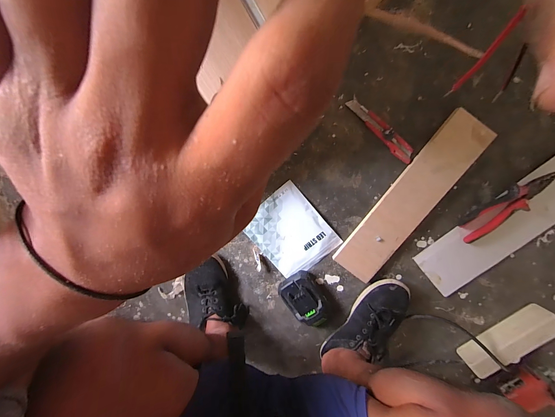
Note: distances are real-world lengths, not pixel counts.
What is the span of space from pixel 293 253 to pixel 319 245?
0.204ft

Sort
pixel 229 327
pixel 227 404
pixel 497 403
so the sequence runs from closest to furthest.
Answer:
pixel 497 403
pixel 227 404
pixel 229 327

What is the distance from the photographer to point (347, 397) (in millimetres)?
337

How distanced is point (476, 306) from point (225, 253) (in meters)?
0.595

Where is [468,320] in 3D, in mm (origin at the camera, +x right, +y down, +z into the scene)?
(450, 264, 584)

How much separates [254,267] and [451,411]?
415 mm

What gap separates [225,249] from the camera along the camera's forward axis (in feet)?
1.923

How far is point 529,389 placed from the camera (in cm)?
54.4

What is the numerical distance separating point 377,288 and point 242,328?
32.9cm

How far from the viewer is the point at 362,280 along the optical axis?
561mm

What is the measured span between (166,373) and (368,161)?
50.3 cm

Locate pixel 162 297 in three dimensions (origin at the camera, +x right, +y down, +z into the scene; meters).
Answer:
(-0.286, 0.221, 0.615)

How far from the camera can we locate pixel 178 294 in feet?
2.014

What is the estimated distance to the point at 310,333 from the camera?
0.613m

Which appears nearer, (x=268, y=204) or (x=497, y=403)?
(x=497, y=403)

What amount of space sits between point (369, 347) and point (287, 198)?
36.0cm

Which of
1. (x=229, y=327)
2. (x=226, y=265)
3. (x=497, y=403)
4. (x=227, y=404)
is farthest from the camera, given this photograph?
(x=226, y=265)

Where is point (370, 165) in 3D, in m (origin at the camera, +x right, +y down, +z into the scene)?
(0.203, -0.092, 0.540)

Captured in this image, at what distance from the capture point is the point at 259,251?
1.893 feet

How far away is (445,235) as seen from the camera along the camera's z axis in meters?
0.541

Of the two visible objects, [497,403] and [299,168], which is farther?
[299,168]

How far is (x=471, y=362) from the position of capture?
1.784 feet

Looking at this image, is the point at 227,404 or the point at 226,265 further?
the point at 226,265
